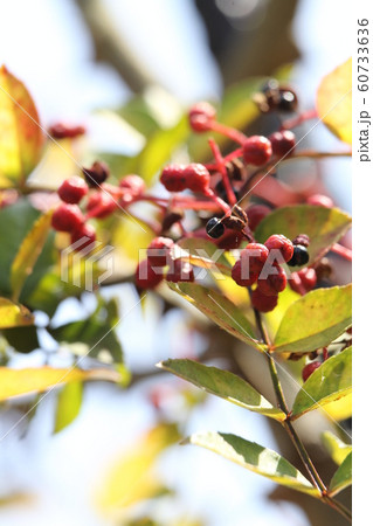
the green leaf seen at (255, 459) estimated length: 0.7 inches
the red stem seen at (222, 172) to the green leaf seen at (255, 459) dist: 2.0 inches
